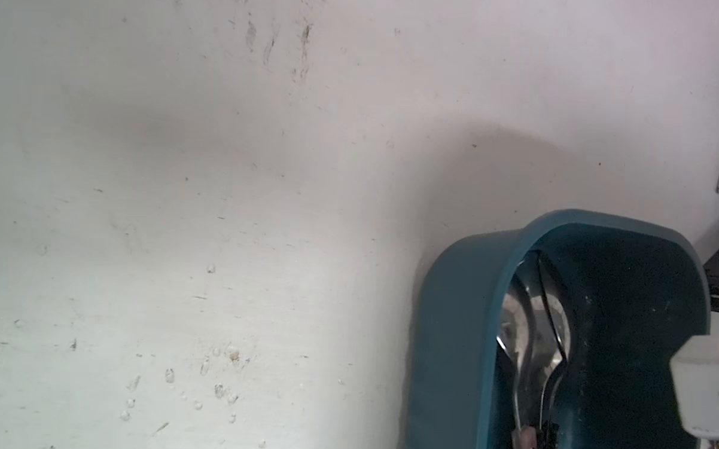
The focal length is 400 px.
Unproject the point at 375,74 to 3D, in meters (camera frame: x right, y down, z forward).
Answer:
(0.007, -0.069, 0.211)

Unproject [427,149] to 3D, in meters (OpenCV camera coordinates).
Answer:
(0.036, -0.037, 0.225)

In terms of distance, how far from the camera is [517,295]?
240mm

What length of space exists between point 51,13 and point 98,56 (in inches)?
0.74

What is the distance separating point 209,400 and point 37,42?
143 millimetres

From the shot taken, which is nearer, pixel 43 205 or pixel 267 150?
pixel 43 205

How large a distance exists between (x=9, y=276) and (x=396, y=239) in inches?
6.47

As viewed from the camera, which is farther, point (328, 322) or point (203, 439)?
point (328, 322)

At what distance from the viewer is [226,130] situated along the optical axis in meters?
0.17

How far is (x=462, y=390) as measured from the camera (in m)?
0.16

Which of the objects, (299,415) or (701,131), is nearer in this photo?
(299,415)

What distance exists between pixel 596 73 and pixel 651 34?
7.3 centimetres

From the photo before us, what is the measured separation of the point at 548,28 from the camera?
27.3 centimetres

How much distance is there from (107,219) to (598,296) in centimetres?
28.1

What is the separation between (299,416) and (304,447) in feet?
0.05

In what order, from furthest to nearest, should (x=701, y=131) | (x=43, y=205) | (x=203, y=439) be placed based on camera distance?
(x=701, y=131) → (x=203, y=439) → (x=43, y=205)

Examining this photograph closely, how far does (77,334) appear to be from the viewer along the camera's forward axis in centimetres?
14.3

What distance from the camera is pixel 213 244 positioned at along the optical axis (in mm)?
169

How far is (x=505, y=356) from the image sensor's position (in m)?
0.24

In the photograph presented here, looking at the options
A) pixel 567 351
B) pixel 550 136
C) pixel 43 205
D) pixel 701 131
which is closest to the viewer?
pixel 43 205

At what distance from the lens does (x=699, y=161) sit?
1.179 feet

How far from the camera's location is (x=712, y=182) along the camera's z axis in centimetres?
37.0

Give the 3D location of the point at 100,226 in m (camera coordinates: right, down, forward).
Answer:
(-0.100, 0.001, 0.149)
